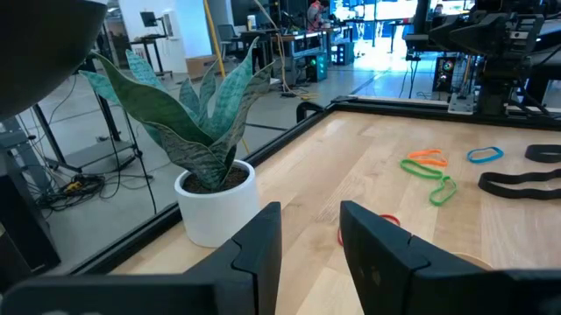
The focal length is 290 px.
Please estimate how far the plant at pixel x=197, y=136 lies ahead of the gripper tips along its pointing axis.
177 mm
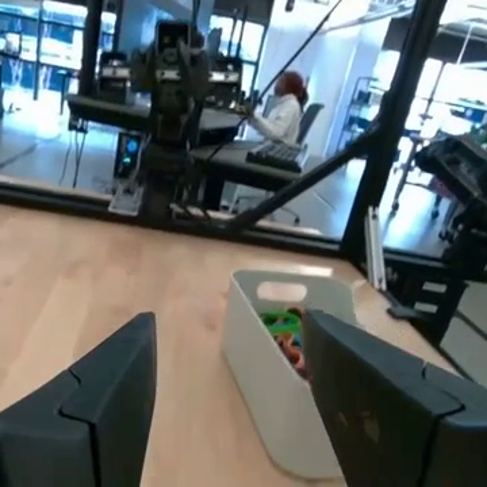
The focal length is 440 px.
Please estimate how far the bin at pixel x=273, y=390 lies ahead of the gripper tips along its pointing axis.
178 mm
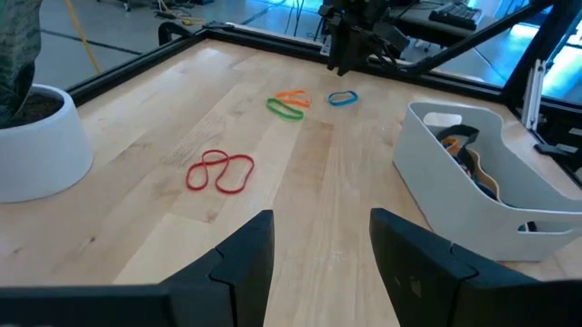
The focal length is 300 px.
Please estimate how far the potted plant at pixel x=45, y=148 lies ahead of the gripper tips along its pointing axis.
146 mm
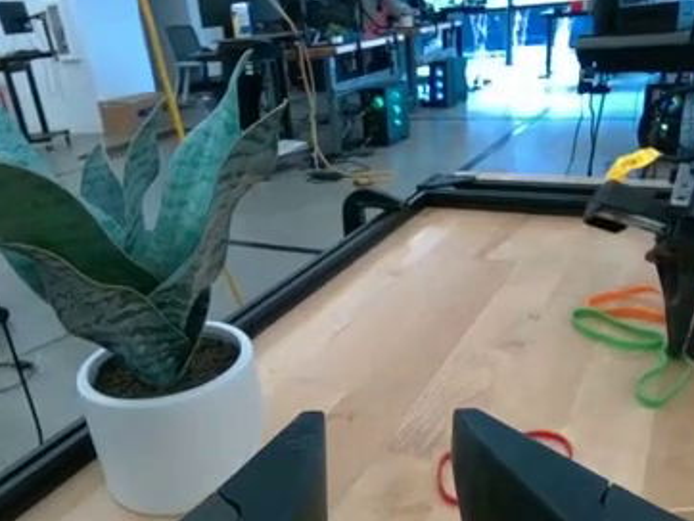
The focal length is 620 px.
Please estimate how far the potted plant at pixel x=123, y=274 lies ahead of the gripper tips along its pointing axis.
177 mm
